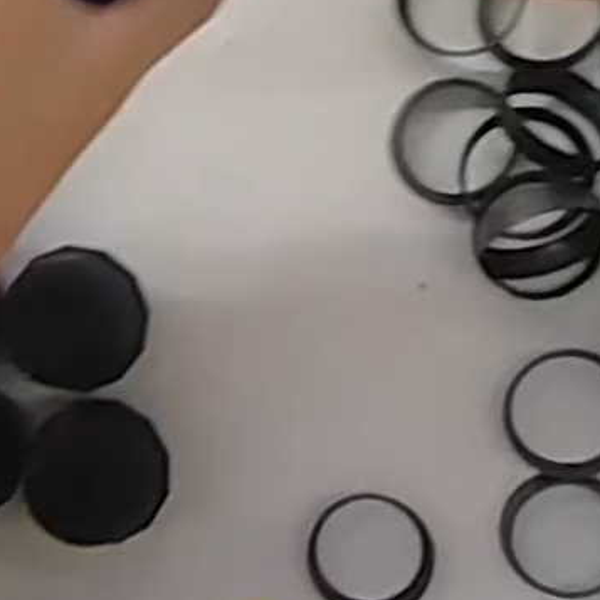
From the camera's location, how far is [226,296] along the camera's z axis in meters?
0.40

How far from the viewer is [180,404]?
1.324 feet

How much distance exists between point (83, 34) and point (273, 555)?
22.8 centimetres

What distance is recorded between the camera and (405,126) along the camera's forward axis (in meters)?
0.40

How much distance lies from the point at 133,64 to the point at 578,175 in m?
0.18

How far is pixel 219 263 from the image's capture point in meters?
0.40

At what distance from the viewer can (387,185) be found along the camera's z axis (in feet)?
1.32

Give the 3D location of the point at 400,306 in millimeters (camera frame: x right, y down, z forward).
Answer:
(35, 2, 406)

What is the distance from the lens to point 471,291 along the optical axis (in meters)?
0.40

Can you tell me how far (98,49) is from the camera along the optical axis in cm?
24.4

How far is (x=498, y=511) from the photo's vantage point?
405mm

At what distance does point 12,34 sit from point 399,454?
233 mm

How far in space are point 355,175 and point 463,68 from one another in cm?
5.2

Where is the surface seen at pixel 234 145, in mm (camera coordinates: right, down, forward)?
(-24, -55, 399)

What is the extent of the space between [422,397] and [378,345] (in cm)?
2.4

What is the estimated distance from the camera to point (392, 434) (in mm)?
407

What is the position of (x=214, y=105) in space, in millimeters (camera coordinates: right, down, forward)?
(-31, -70, 398)

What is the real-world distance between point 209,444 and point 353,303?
0.07 meters
